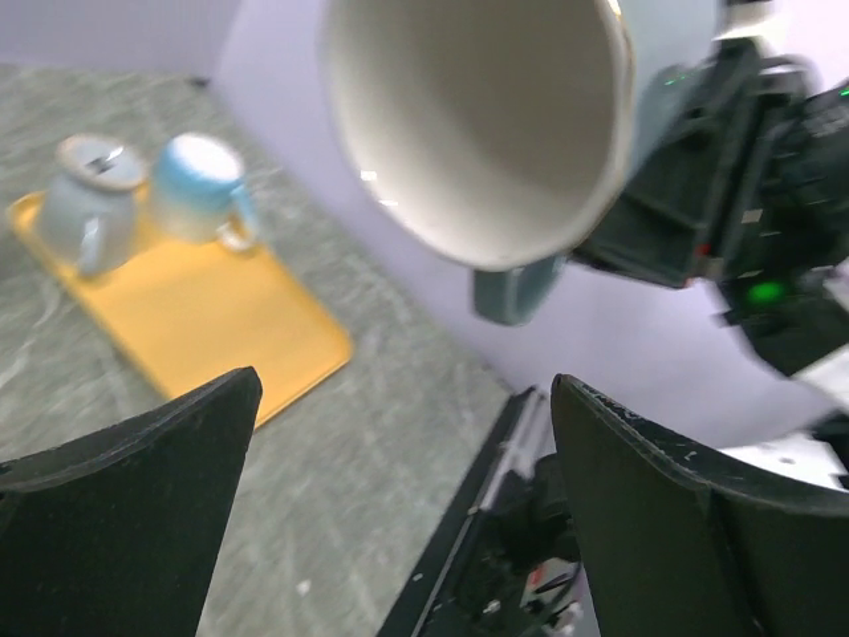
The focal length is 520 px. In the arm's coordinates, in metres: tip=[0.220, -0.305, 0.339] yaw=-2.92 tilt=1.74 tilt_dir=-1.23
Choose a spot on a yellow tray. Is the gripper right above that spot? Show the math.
Yellow tray: pixel (193, 312)
Going straight down, the gripper lands at: (402, 383)
Offset right in the picture ≈ -0.072 m
Offset up in the picture ≈ 0.307 m
Picture right, in the arm's axes = (cos(yaw), sin(yaw)) = (cos(-2.92), sin(-2.92)) = (-0.976, -0.220)
Picture up, in the arm's axes = (-sin(yaw), cos(yaw)) = (0.220, -0.976)
Move = offset right × picture right + offset up × picture up = -0.072 × (-0.976, -0.220) + 0.307 × (0.220, -0.976) = (0.138, -0.284) m
Goal = tip + move = (0.220, -0.305) + (0.138, -0.284) = (0.358, -0.589) m
Distance to move = √(0.138² + (-0.284)²) = 0.316 m
Lined up (within 0.02 m)? 0.316 ≥ 0.02, so no
